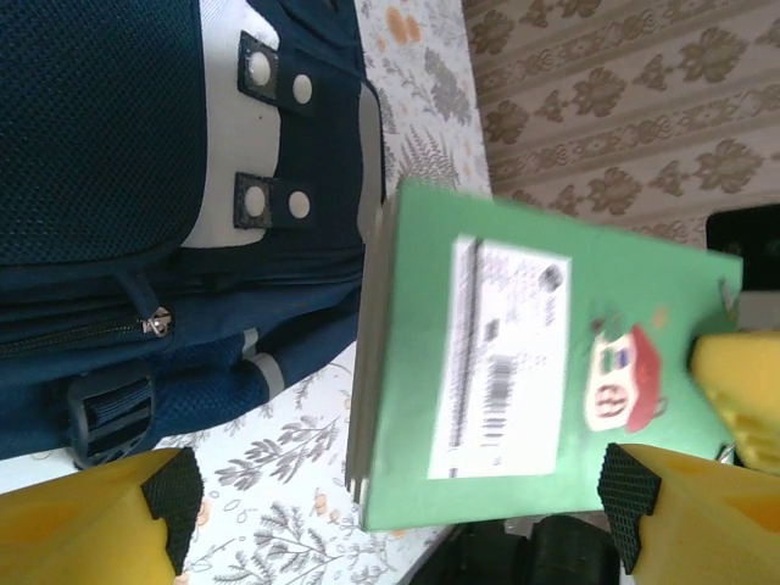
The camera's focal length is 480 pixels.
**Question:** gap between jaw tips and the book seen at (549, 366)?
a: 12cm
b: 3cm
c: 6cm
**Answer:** c

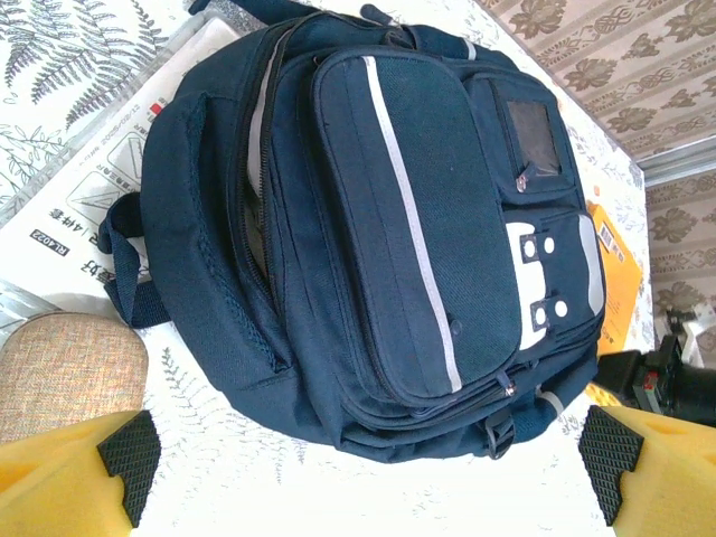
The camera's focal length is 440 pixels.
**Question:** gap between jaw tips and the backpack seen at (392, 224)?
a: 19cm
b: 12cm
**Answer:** a

